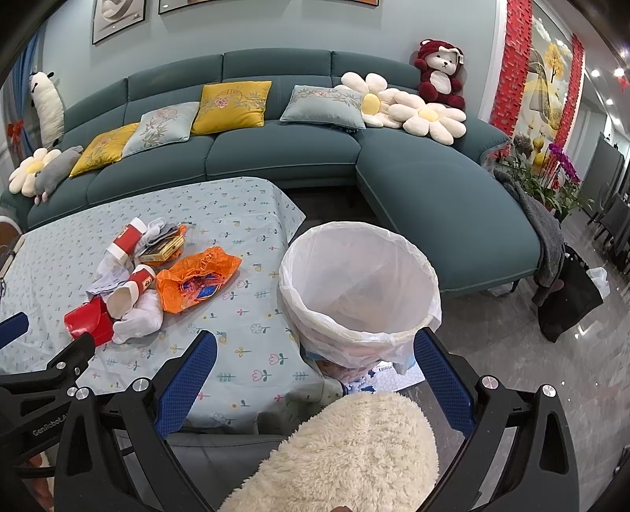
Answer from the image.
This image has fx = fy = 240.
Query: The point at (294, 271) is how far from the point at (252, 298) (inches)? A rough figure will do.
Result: That's roughly 3 in.
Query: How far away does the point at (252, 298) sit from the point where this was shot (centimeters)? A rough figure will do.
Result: Close to 35 cm.
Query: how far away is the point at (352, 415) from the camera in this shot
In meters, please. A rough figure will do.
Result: 0.19 m, roughly.
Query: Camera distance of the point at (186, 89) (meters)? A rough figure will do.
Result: It's roughly 1.08 m from the lens.
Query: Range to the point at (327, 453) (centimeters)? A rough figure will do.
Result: It's 15 cm away.
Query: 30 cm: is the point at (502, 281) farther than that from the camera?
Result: yes
